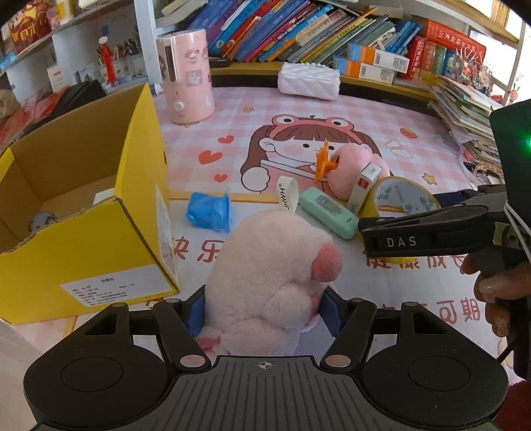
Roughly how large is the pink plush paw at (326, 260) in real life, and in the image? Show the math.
Real size ≈ 1.8 cm
Edges: (326, 282), (327, 243)
Apparent size = √((327 − 326)² + (282 − 243)²) = 39 px
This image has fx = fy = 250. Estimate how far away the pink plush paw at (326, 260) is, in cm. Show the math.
Depth = focal length × real size ÷ apparent size = 250 × 1.8 ÷ 39 = 11.5 cm
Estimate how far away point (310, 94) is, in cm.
43.3
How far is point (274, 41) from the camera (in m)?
0.47
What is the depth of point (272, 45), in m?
0.47
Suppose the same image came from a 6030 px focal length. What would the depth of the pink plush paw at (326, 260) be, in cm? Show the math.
Depth = focal length × real size ÷ apparent size = 6030 × 1.8 ÷ 39 = 278.3 cm
